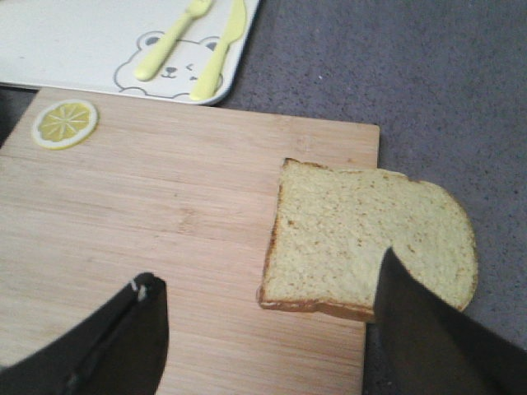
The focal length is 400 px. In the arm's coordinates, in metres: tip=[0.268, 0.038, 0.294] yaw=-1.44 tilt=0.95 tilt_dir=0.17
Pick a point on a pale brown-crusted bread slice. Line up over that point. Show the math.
Pale brown-crusted bread slice: pixel (366, 242)
Going straight down, the gripper lands at: (289, 388)
Offset right in the image ≈ 0.060 m
Offset up in the image ≈ 0.090 m
Image right, in the arm's axes = (cos(yaw), sin(yaw)) = (cos(-1.44), sin(-1.44)) = (0.130, -0.991)
Image up, in the arm's axes = (-sin(yaw), cos(yaw)) = (0.991, 0.130)
Move = offset right × image right + offset up × image up = 0.060 × (0.130, -0.991) + 0.090 × (0.991, 0.130) = (0.097, -0.048) m
New position = tip + move = (0.268, 0.038) + (0.097, -0.048) = (0.365, -0.010) m
Distance to move = √(0.097² + (-0.048)²) = 0.108 m
Already lined up (within 0.02 m)? 0.108 ≥ 0.02, so no
